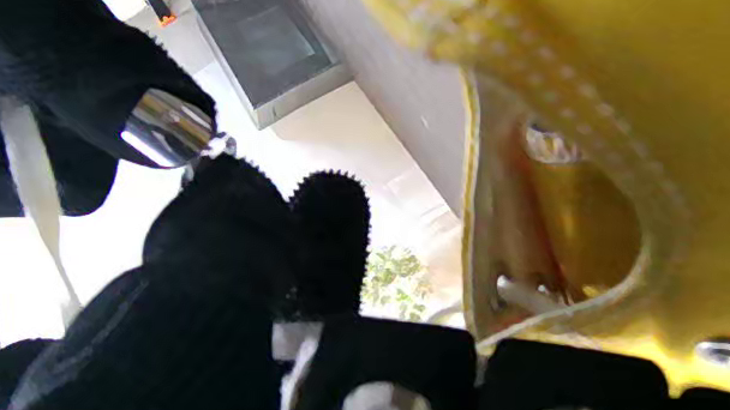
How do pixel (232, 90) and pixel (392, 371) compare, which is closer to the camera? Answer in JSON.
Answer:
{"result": "pixel (392, 371)"}
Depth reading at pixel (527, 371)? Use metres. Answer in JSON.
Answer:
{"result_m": 0.091}
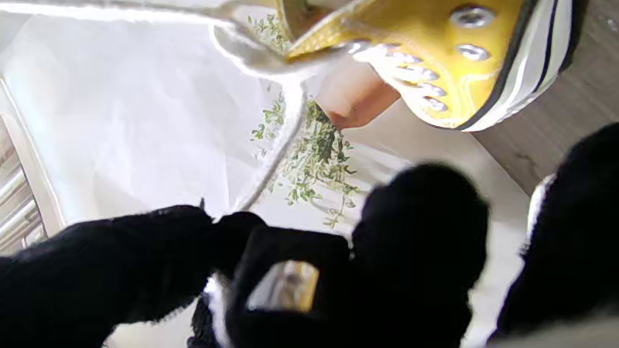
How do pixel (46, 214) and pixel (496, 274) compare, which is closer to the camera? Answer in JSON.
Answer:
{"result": "pixel (496, 274)"}
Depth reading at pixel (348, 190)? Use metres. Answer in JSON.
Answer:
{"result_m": 0.485}
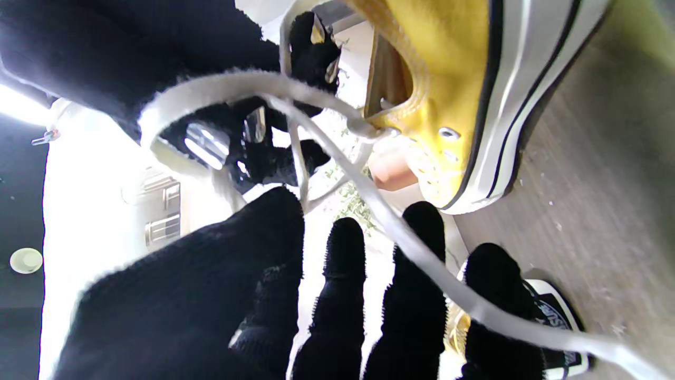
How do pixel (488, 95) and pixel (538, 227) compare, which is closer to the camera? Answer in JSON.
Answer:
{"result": "pixel (488, 95)"}
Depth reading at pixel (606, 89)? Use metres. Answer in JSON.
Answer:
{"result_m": 0.081}
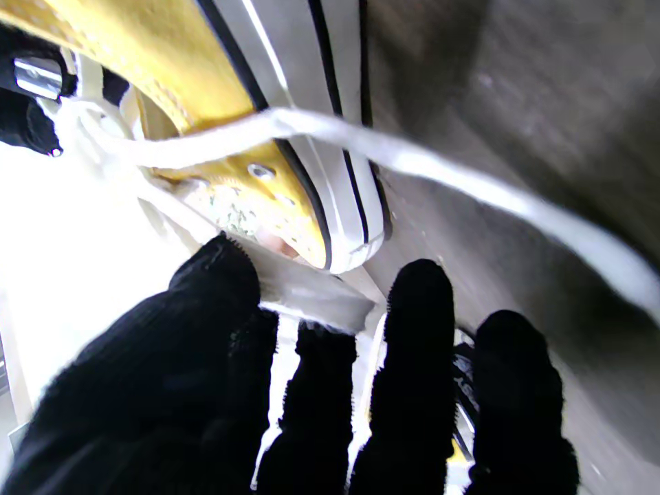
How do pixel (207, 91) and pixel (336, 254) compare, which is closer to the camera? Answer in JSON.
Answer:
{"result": "pixel (207, 91)"}
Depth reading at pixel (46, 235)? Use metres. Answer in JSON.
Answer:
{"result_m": 0.606}
